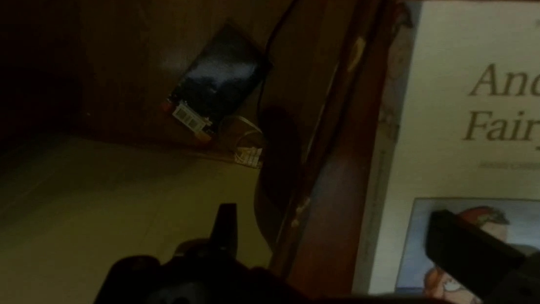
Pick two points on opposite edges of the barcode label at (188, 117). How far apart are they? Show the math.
Real size ≈ 5.9 cm
Edge pixels: (176, 107), (201, 129)
Size in pixels = √((201 - 176)² + (129 - 107)²) = 33 px
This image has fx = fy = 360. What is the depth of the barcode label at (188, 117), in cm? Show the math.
Depth = focal length · real size / size in pixels = 360 · 5.9 / 33 = 64.4 cm
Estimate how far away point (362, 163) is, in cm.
16.5
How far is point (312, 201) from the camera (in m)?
0.17
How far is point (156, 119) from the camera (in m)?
0.68
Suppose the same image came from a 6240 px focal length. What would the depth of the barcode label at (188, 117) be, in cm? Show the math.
Depth = focal length · real size / size in pixels = 6240 · 5.9 / 33 = 1115.6 cm
